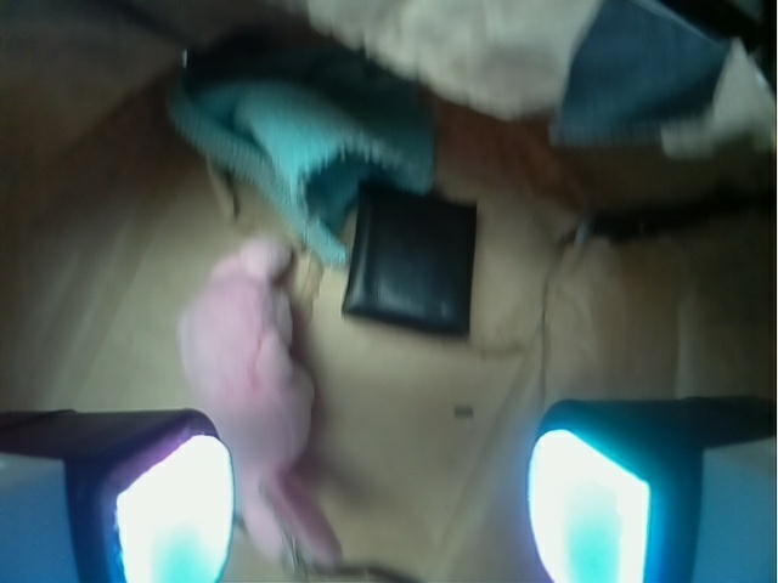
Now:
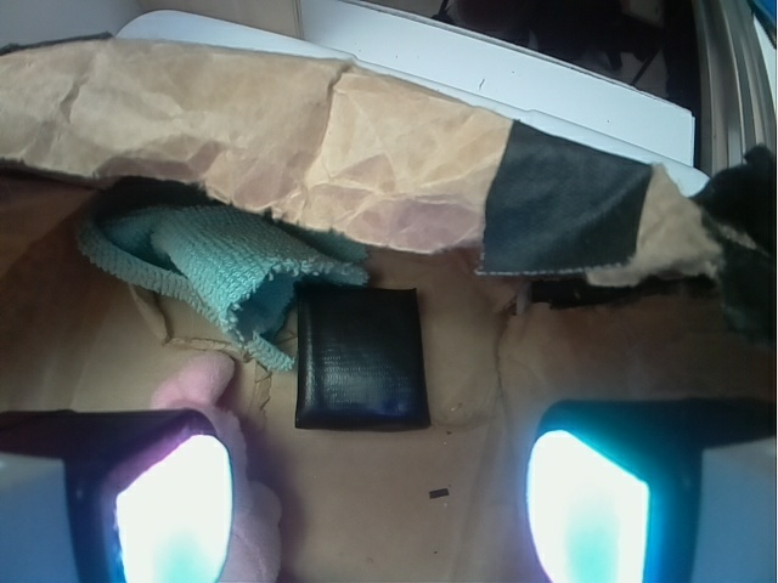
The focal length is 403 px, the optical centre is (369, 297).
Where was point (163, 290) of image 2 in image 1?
[237, 166]
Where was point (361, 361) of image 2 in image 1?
[412, 261]
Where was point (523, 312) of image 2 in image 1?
[581, 244]
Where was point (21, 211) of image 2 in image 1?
[125, 54]
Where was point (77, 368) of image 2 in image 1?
[147, 235]
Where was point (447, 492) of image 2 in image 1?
[472, 413]
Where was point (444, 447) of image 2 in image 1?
[476, 369]
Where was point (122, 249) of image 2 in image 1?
[206, 118]
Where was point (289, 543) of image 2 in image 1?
[315, 428]
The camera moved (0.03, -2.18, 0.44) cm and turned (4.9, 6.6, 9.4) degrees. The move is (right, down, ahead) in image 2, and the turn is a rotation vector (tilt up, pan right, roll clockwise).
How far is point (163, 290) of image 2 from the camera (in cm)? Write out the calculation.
In image 1: (237, 166)
Lens distortion: small
With the camera's turn undone = (237, 166) rotated by (-4.9, -6.6, -9.4) degrees = (169, 225)
Shift in y = 225 − 290 = -65 px
Pixels from centre = 225 − 297 = -72 px
Depth = (focal length × move down − pixels from centre × move ahead) ÷ shift = (403 × (-2.18) − (-72) × 0.44) ÷ (-65) = (-878.54 − (-31.68)) ÷ (-65) = -846.86 ÷ (-65) = 13.0 cm
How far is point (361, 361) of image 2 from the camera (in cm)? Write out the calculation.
In image 1: (412, 261)
Lens distortion: small
With the camera's turn undone = (412, 261) rotated by (-4.9, -6.6, -9.4) degrees = (362, 293)
Shift in y = 293 − 361 = -68 px
Pixels from centre = 293 − 297 = -4 px
Depth = (focal length × move down − pixels from centre × move ahead) ÷ shift = (403 × (-2.18) − (-4) × 0.44) ÷ (-68) = (-878.54 − (-1.76)) ÷ (-68) = -876.78 ÷ (-68) = 12.9 cm
